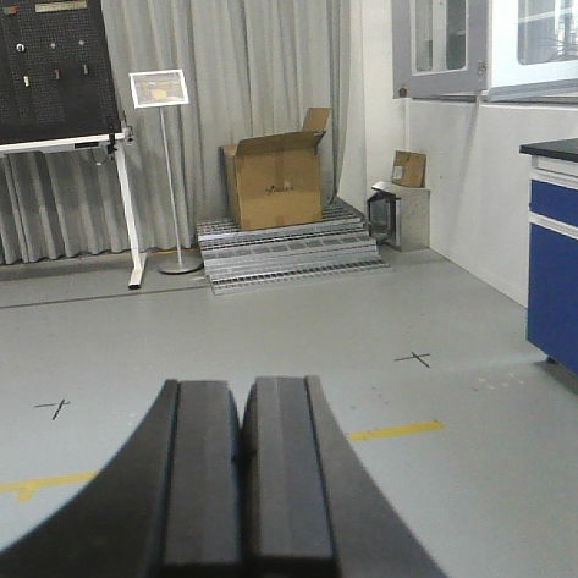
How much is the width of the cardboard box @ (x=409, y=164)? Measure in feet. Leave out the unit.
0.7
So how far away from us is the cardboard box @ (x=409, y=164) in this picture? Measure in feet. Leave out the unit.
11.7
